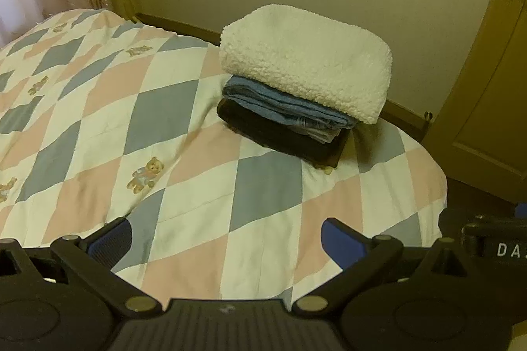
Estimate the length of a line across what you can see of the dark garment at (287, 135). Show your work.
Physical span ≈ 24.3 cm
Edges: (222, 119), (342, 149)
Span in the image = sqrt((342 - 222)^2 + (149 - 119)^2) = 124 px
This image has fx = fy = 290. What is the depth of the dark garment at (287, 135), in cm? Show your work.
Distance = focal length * physical span / span in the image = 290 * 24.3 / 124 = 56.8 cm
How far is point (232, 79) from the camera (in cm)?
51.8
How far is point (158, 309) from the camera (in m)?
0.060
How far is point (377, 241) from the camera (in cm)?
9.4
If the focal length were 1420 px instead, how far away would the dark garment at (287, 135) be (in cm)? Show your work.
Distance = focal length * physical span / span in the image = 1420 * 24.3 / 124 = 278.3 cm
